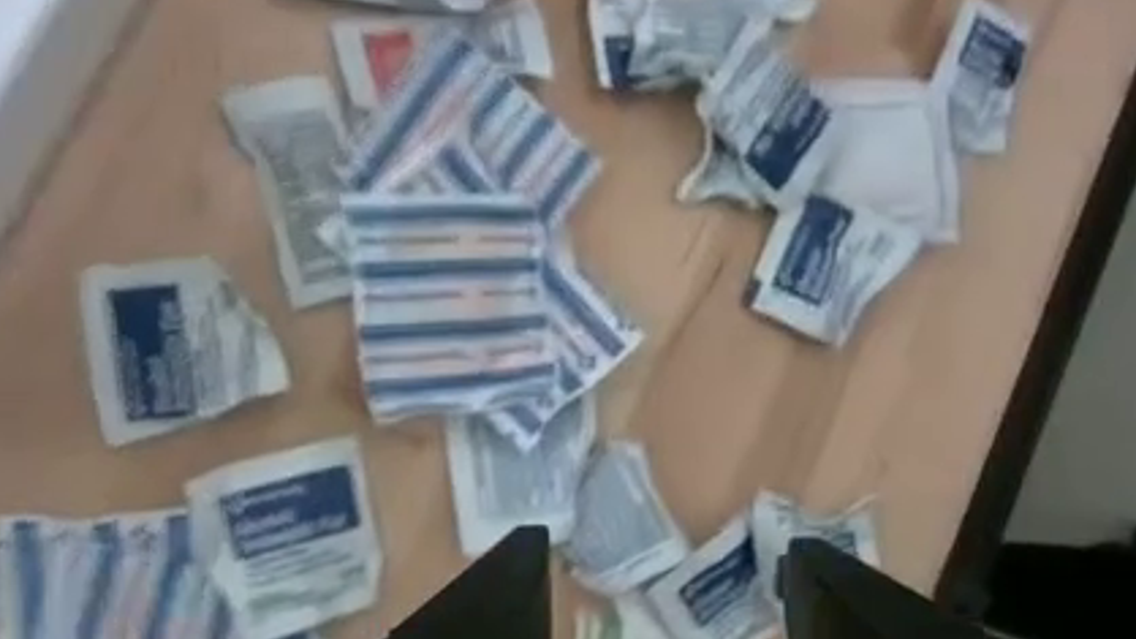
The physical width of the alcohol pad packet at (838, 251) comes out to 4 centimeters.
